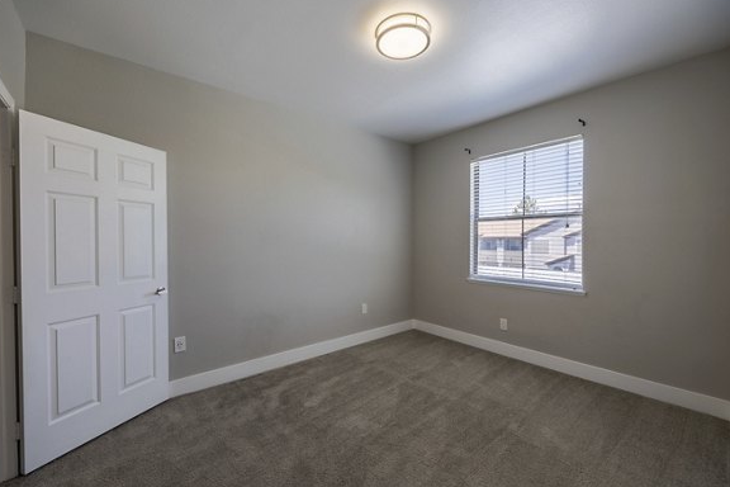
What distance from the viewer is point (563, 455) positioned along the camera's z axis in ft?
6.07

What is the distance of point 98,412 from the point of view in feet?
6.51

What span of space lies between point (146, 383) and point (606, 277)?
12.6ft

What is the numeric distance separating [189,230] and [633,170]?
373cm

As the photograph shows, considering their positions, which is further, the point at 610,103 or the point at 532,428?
the point at 610,103

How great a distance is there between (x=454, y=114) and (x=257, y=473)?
3.49 metres

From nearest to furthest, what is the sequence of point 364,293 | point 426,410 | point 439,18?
point 439,18
point 426,410
point 364,293

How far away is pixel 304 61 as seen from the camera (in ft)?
7.75

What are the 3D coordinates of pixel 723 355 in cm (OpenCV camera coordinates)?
(255, 80, 224)

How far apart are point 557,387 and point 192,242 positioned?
3353 millimetres

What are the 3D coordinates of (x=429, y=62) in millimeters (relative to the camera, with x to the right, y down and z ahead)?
(483, -1370, 2372)

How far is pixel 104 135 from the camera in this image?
2032 mm

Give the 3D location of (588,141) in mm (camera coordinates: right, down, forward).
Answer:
(2010, -917, 2824)

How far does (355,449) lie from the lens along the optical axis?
6.23ft

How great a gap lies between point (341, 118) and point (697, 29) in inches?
111

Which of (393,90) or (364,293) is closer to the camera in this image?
(393,90)

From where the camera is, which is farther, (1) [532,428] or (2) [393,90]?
(2) [393,90]

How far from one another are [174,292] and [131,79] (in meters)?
1.67

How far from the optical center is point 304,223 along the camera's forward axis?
334 cm

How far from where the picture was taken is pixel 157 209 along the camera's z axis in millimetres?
2348

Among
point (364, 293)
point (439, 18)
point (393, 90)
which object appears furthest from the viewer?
point (364, 293)

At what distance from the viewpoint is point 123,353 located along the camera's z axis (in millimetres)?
2137

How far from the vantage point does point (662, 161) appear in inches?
97.2
